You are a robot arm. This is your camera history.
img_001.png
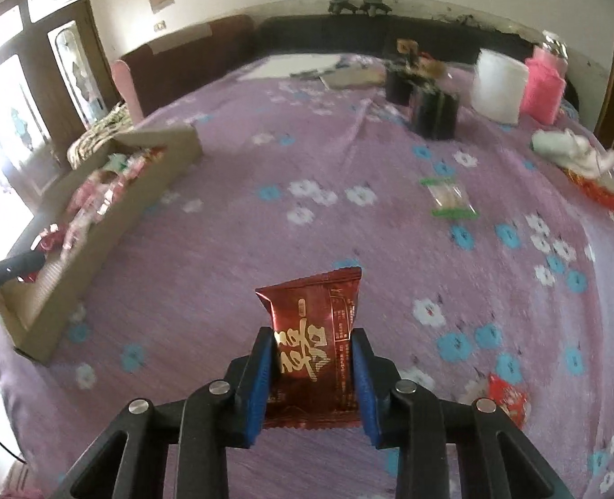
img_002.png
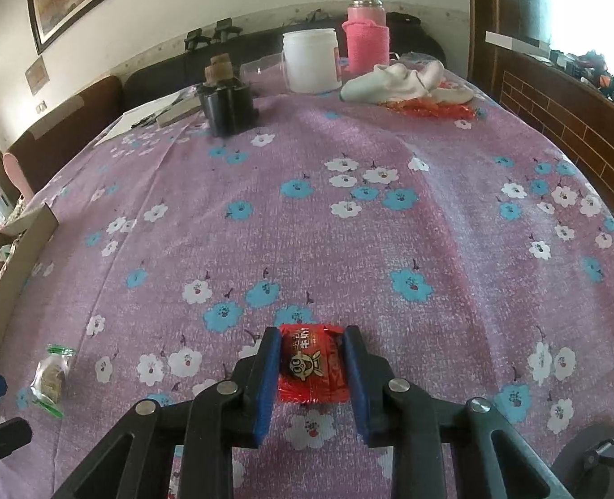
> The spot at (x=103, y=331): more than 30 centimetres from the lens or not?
No
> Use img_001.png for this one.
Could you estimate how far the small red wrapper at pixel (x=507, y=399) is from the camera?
10.8 centimetres
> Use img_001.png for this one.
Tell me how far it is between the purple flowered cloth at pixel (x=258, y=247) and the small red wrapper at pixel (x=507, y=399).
19.6 centimetres
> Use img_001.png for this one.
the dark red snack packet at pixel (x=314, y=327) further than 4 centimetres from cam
Yes
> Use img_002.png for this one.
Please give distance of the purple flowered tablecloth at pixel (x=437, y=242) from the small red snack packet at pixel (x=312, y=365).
10.9 centimetres
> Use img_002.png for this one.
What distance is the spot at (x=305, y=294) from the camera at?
14.7 centimetres
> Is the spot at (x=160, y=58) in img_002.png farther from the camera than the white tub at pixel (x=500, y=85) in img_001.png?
Yes
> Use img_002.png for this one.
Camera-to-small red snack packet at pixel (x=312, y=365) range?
10.2 centimetres
